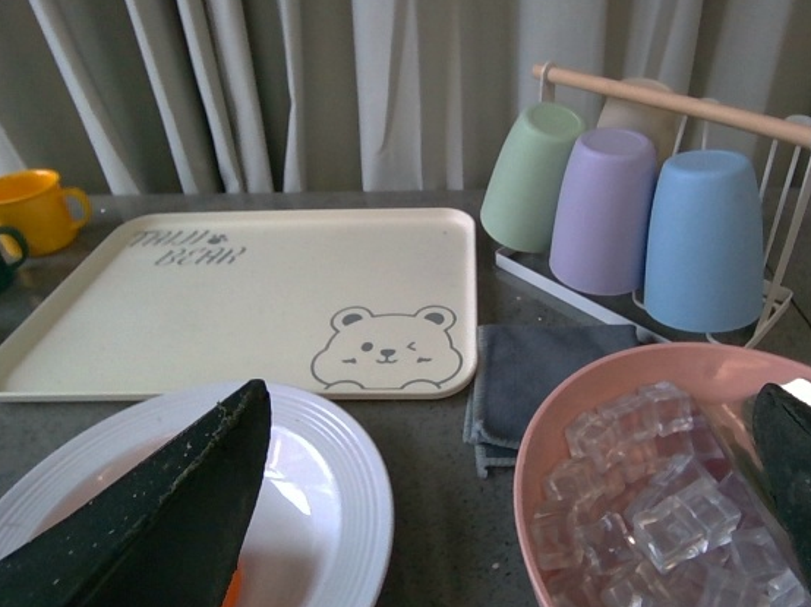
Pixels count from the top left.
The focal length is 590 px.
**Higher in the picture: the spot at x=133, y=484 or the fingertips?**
the fingertips

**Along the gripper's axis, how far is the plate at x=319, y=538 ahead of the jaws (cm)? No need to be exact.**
12 cm

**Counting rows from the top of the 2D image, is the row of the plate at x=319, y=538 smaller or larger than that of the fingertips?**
larger

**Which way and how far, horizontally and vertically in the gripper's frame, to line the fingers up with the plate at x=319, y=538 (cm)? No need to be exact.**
9 cm to the left and 21 cm down

